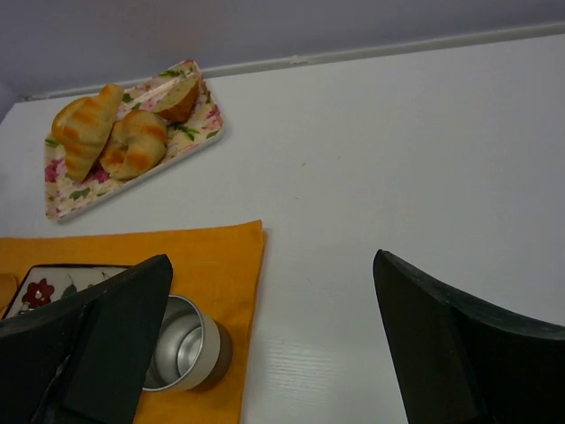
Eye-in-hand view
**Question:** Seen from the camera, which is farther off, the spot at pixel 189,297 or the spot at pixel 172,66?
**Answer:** The spot at pixel 172,66

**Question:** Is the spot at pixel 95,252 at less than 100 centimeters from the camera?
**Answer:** Yes

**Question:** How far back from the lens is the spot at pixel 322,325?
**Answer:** Approximately 34 centimeters

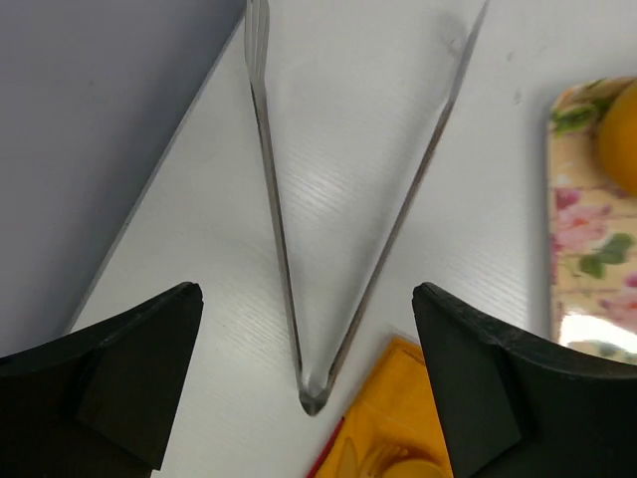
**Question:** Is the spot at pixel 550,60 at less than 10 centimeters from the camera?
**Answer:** No

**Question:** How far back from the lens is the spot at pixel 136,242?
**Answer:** Approximately 27 centimeters

